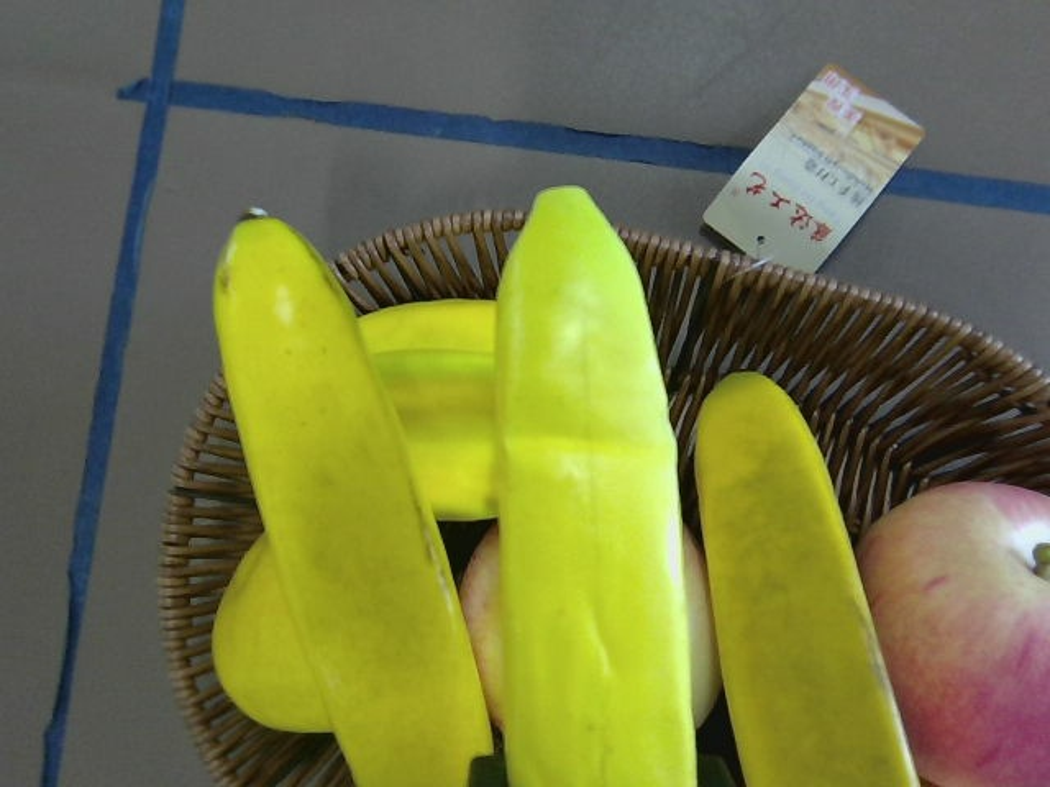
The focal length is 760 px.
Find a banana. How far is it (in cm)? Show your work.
Position in the image: (814, 717)
Edge pixels: (715, 610), (857, 570)
Apparent size = sqrt((857 - 715)^2 + (610 - 570)^2) = 148 px
Real size ≈ 3.6 cm
Distance from the camera = focal length * real size / apparent size = 760 * 3.6 / 148 = 18.5 cm
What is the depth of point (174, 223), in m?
0.30
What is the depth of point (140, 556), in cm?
29.5
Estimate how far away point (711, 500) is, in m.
0.21
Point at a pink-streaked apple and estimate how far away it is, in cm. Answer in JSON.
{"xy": [479, 589], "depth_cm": 19.1}
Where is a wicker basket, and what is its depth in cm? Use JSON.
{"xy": [916, 402], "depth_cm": 24.2}
